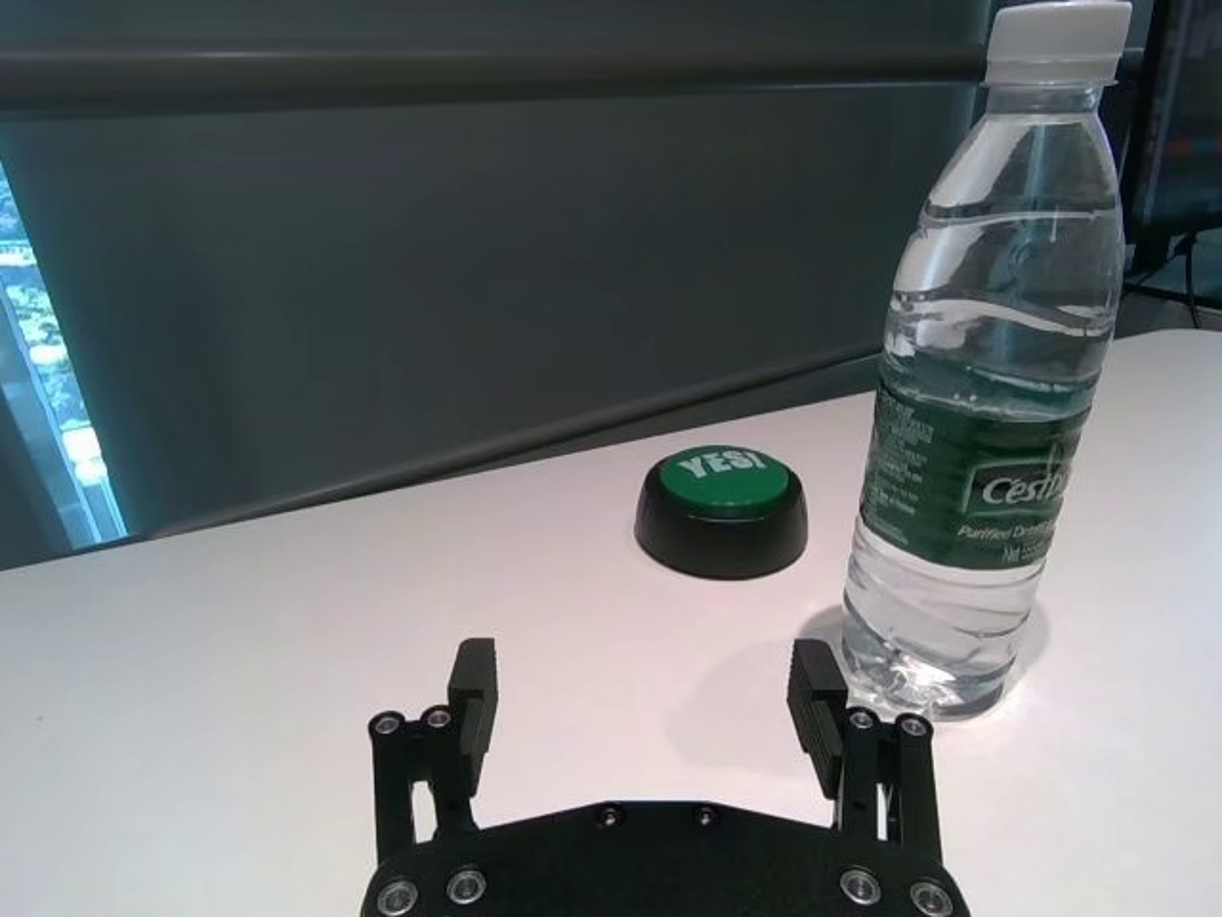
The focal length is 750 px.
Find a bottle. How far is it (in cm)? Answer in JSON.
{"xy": [1007, 276], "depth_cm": 19.9}
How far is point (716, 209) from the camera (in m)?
0.856
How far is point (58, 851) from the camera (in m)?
0.230
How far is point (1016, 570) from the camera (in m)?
0.238
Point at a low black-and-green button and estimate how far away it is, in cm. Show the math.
Pixel: (722, 507)
Endpoints: (638, 511), (804, 511)
Apparent span = 804 − 638 = 166 px
Real span ≈ 7.8 cm
Distance = focal length × real span / apparent span = 750 × 7.8 / 166 = 35.2 cm
